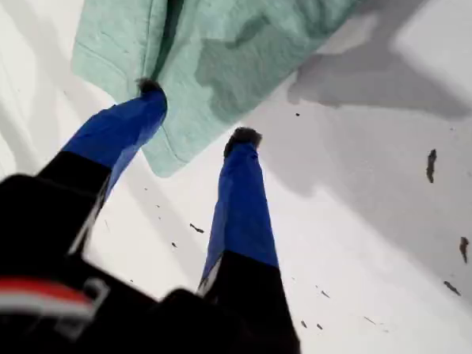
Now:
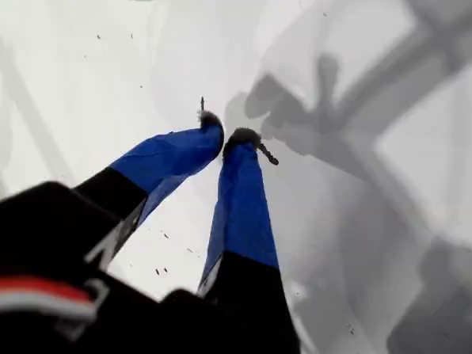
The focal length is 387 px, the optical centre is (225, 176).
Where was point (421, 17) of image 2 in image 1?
out of view
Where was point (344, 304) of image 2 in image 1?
out of view
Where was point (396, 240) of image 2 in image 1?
out of view
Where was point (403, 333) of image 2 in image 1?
out of view
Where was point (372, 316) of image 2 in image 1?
out of view
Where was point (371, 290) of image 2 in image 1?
out of view
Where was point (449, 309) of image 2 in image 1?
out of view
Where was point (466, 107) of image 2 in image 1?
out of view
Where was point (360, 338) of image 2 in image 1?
out of view
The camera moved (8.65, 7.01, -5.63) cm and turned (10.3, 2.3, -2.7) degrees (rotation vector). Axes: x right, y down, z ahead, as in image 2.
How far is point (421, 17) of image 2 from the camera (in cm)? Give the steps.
In image 1: out of view, so can't triangulate
Depth by eye: about 10.5 cm
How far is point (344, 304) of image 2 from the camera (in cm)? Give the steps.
In image 1: out of view, so can't triangulate
Depth by eye: about 17.0 cm
